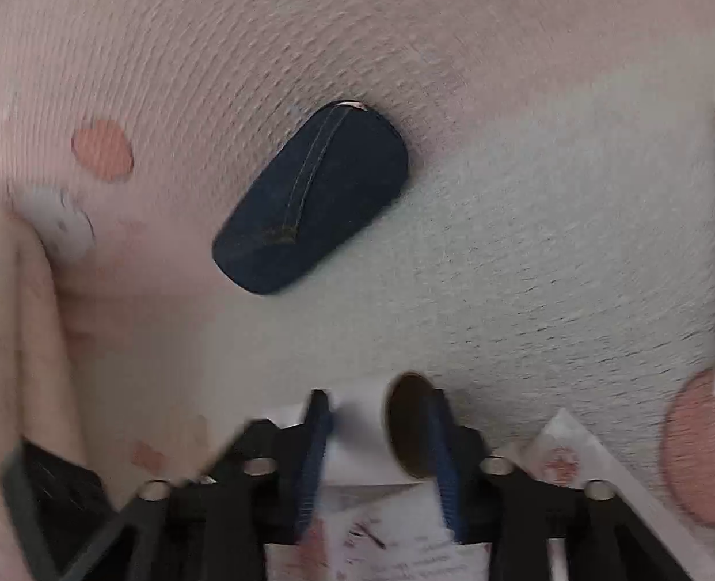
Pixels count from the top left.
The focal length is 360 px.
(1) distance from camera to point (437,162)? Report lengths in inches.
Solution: 6.6 inches
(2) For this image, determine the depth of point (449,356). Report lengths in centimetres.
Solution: 13.5 centimetres
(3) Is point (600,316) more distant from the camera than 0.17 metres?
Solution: no
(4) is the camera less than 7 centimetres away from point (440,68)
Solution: no
